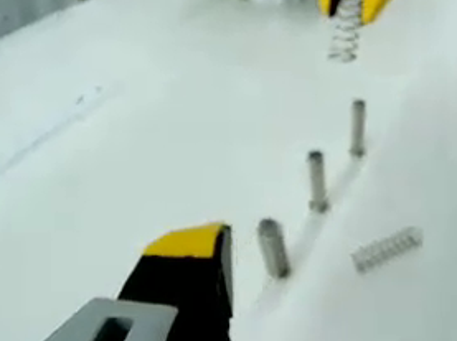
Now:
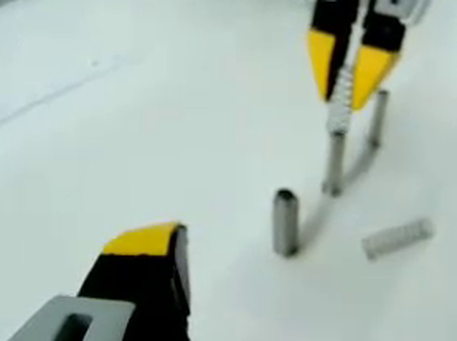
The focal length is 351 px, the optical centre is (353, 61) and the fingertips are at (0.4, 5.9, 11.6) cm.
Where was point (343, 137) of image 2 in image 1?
[320, 158]
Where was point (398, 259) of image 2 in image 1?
[388, 271]
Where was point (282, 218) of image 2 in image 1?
[269, 244]
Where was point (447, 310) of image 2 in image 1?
[440, 318]
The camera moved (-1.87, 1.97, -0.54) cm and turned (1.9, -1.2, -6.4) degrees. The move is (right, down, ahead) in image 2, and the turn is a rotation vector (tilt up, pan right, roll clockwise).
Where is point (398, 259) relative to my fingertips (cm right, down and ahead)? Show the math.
In image 1: (388, 271)
Lens distortion: too large to triangulate
Depth ~ 21.4 cm
Right of the camera ~ 3.1 cm
Down from the camera ~ 13.7 cm
From the fingertips = (right, down, depth) - fingertips = (3.1, 13.7, 21.4) - (0.4, 5.9, 11.6) = (2.7, 7.8, 9.8) cm
Between the fingers? no
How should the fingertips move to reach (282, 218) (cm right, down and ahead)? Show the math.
In image 1: (269, 244)
Lens distortion: too large to triangulate
Depth ~ 18.9 cm
Right of the camera ~ -4.1 cm
Down from the camera ~ 9.2 cm
From the fingertips = (right, down, depth) - fingertips = (-4.1, 9.2, 18.9) - (0.4, 5.9, 11.6) = (-4.5, 3.3, 7.3) cm
Between the fingers? no
